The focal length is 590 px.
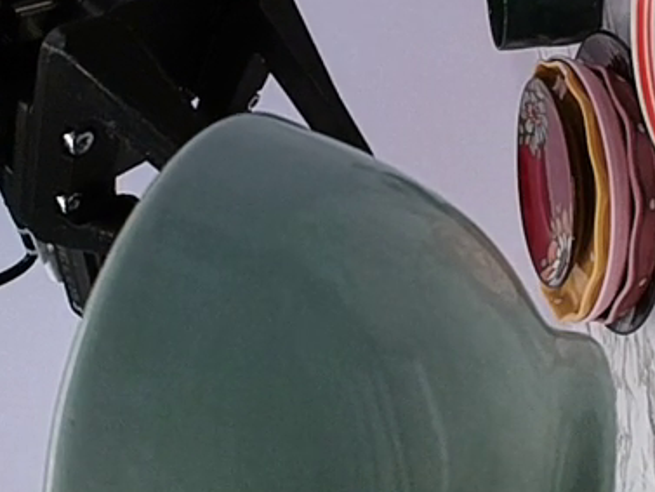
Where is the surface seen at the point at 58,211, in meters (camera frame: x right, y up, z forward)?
(-0.072, 0.009, 0.145)

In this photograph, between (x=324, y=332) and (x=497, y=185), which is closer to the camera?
(x=324, y=332)

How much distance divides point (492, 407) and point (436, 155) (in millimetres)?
649

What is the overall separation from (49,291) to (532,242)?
2.098 feet

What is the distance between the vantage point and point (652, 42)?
23.5cm

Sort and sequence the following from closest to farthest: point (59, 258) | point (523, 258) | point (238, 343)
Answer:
point (238, 343) → point (59, 258) → point (523, 258)

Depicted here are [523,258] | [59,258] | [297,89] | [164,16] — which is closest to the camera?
[164,16]

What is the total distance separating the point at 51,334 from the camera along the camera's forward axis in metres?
0.76

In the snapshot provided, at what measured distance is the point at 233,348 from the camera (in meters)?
0.06

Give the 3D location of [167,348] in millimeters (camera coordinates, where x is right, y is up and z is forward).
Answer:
(-17, -11, 62)

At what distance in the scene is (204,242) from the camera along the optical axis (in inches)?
2.69

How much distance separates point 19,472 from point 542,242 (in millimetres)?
768

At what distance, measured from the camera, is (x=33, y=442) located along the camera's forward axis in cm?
74.3

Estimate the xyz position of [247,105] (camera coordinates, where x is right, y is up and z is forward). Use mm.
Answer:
(-26, 45, 186)

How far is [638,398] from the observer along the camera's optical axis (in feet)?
1.36

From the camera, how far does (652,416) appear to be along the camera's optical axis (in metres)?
0.38

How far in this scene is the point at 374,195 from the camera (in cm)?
8.3

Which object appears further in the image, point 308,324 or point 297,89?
point 297,89

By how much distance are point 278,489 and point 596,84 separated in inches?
13.66

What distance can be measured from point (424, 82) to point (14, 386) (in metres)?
0.71

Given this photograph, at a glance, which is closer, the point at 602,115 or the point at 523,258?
the point at 602,115

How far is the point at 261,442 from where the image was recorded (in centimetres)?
6.1
